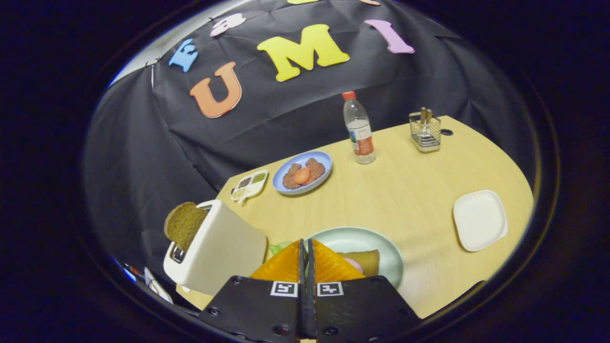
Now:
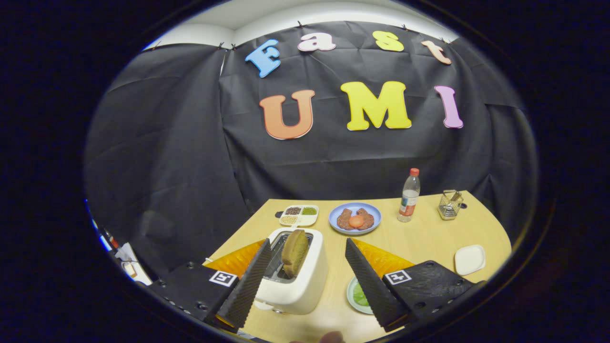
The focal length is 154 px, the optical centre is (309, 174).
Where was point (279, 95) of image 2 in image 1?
[204, 79]
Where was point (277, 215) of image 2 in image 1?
[231, 192]
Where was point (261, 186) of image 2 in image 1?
[223, 168]
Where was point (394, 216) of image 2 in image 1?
[353, 159]
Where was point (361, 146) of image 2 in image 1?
[299, 92]
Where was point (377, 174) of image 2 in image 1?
[328, 118]
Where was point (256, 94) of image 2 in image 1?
[185, 87]
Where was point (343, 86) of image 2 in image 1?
[259, 46]
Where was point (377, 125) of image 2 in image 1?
[309, 67]
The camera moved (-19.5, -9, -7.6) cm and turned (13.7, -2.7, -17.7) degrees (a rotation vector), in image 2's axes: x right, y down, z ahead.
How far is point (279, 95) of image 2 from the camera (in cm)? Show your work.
In image 1: (204, 79)
Lens distortion: too large to triangulate
Estimated depth ≈ 77.6 cm
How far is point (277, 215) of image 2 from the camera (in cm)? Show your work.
In image 1: (231, 192)
Lens distortion: too large to triangulate
Estimated depth ≈ 68.7 cm
